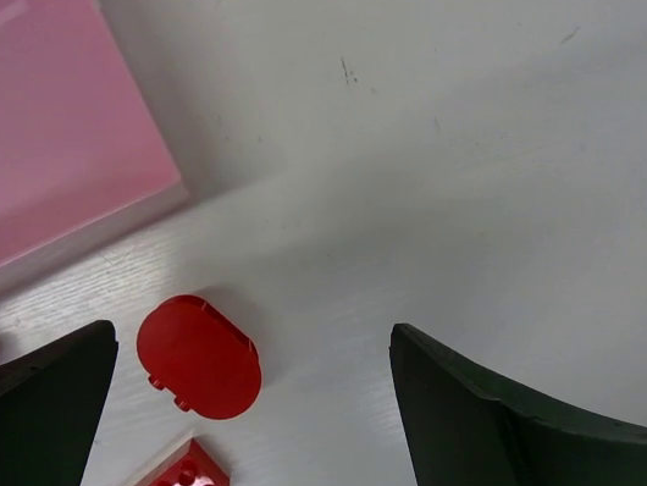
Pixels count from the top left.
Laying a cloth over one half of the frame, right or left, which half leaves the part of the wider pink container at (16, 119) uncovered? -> right
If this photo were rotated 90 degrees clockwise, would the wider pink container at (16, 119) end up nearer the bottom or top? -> top
